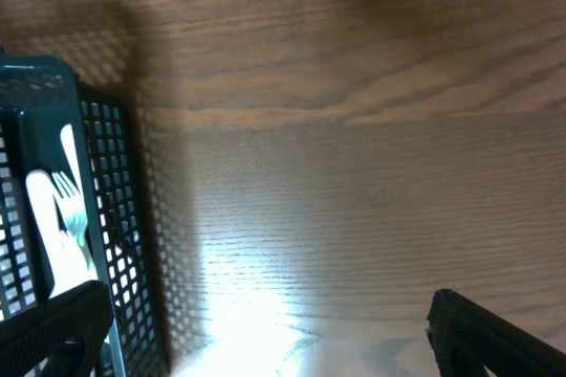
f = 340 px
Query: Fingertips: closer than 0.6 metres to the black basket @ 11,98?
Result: yes
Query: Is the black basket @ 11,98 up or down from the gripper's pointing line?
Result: up
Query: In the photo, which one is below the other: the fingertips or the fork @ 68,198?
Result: the fingertips
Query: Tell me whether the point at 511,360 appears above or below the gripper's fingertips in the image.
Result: below
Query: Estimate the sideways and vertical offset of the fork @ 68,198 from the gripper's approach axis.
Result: left 0.170 metres, down 0.057 metres
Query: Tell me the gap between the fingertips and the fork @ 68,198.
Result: 0.257 metres
